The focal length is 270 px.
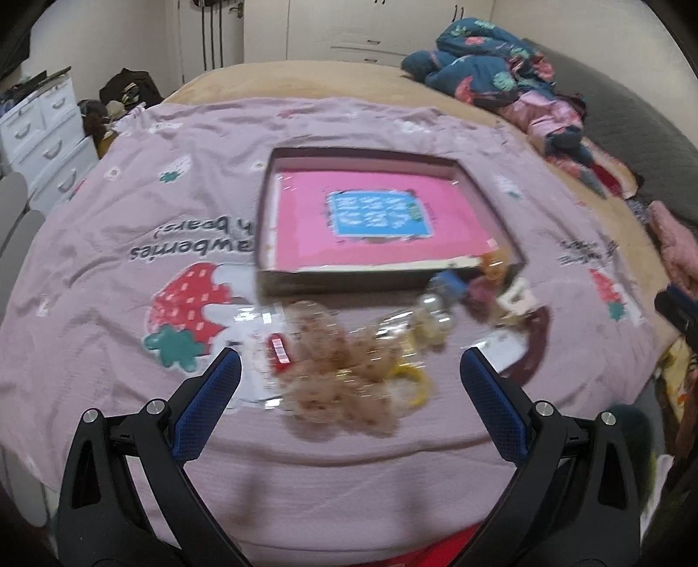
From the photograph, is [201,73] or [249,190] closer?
[249,190]

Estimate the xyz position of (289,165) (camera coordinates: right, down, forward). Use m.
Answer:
(-0.088, -0.166, 0.366)

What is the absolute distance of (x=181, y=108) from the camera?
0.512 m

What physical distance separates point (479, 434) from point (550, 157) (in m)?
0.928

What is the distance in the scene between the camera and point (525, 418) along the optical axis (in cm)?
6.1

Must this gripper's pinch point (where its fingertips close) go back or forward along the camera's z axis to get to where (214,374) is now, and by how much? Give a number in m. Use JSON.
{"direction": "back", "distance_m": 0.044}

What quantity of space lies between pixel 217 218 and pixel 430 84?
125.9cm

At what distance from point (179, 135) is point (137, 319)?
0.422 metres

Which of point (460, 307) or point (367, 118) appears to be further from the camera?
point (367, 118)

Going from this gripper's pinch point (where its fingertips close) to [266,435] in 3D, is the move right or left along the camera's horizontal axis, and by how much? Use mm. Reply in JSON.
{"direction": "left", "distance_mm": 60}

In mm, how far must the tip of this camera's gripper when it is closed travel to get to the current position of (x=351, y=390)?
60

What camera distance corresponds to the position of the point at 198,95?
2.182 ft

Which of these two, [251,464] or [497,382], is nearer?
[497,382]

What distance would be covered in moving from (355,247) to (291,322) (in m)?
0.113

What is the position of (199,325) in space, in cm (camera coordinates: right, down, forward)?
(-13.3, 4.2, 21.1)

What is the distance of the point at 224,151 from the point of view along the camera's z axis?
37.1 centimetres

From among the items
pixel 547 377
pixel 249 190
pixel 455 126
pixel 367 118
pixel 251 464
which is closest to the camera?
pixel 251 464

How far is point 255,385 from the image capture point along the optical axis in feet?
0.618

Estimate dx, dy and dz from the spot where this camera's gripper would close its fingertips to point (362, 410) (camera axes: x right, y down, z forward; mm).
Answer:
(10, 57, 40)

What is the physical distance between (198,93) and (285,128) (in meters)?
0.623

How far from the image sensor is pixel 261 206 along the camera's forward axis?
276mm

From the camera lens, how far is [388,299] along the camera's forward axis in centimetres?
25.8

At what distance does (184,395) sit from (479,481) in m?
0.227

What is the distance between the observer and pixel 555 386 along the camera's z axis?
8.02 inches

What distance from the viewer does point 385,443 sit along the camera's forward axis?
6.76 inches

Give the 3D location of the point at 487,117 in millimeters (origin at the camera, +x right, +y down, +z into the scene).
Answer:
(552, -641, 827)

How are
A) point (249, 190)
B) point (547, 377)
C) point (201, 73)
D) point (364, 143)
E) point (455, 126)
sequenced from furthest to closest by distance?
point (201, 73)
point (455, 126)
point (364, 143)
point (249, 190)
point (547, 377)
